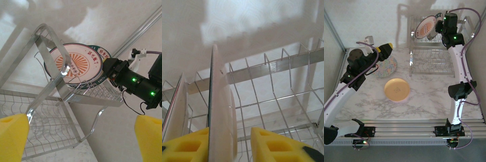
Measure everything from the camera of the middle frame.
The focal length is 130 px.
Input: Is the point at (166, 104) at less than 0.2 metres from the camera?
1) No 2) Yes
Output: 1) No
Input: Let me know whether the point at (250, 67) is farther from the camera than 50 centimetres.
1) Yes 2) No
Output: 2) No
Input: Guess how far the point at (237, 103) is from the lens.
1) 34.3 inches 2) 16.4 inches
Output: 2) 16.4 inches
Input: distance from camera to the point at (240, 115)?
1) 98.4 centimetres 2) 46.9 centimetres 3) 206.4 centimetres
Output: 2) 46.9 centimetres
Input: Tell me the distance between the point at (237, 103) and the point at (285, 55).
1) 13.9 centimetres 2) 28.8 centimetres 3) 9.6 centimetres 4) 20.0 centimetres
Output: 4) 20.0 centimetres
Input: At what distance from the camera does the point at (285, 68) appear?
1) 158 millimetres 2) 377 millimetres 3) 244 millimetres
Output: 3) 244 millimetres
